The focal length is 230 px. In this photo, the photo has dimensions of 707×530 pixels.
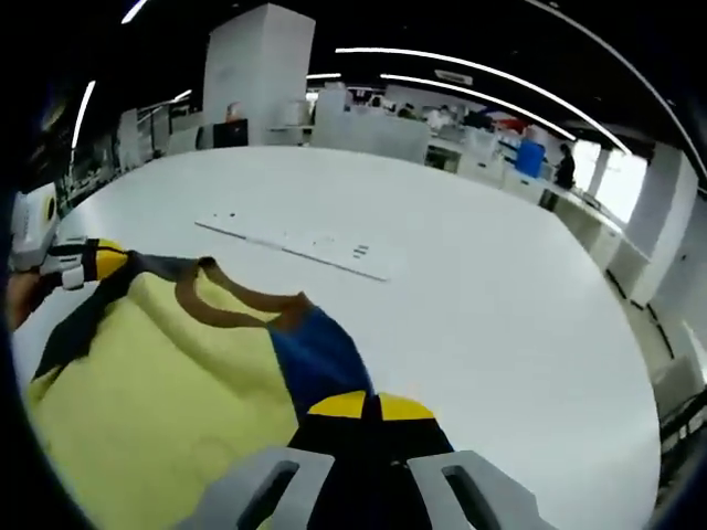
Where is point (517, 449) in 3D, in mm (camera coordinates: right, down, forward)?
(99, 108, 101)

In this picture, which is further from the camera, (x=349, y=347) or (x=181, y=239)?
(x=181, y=239)

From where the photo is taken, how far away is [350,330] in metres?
0.167

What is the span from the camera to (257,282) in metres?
0.194

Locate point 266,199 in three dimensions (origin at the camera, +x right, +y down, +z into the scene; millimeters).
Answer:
(-160, -138, 339)

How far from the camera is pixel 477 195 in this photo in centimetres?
49.8

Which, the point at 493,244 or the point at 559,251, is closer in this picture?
the point at 493,244

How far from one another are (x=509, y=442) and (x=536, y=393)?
5.1 centimetres

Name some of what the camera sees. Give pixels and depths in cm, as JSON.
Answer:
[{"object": "table", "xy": [464, 298], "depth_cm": 20.8}]

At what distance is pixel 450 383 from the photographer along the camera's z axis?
14.1 centimetres

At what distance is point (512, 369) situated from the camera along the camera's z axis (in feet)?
0.494

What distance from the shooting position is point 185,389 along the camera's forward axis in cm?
10.4

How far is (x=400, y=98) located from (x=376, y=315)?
21.023ft

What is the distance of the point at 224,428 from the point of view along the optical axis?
0.094m

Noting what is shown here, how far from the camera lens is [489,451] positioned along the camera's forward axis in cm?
10.3

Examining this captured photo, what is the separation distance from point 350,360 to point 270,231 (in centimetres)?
20.1

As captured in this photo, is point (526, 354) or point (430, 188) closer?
point (526, 354)

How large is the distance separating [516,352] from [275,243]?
26.1 cm
